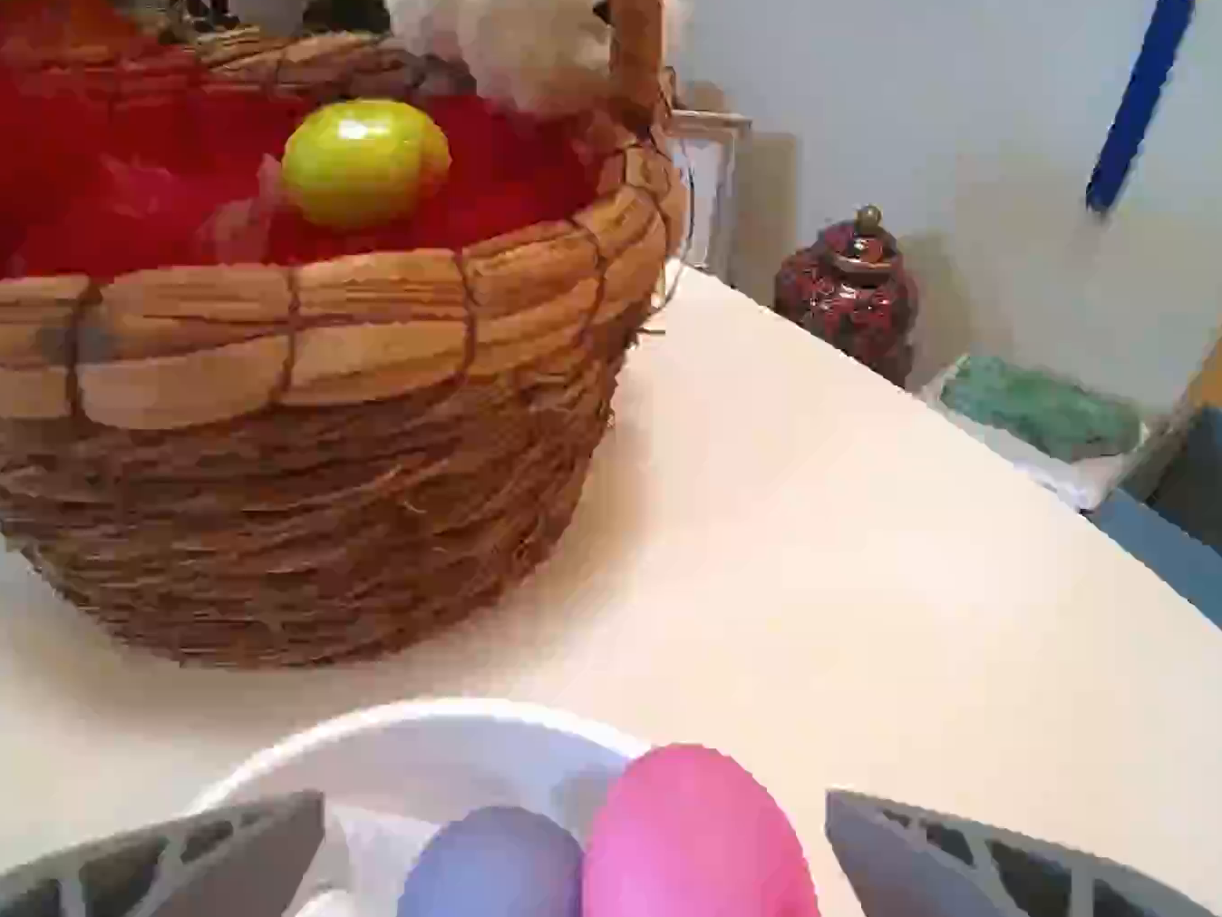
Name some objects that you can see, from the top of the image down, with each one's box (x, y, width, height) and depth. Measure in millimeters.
yellow egg: [282, 100, 169, 129], 219 mm
framed picture: [670, 110, 82, 172], 1296 mm
red nutcracker figurine: [773, 207, 144, 178], 1228 mm

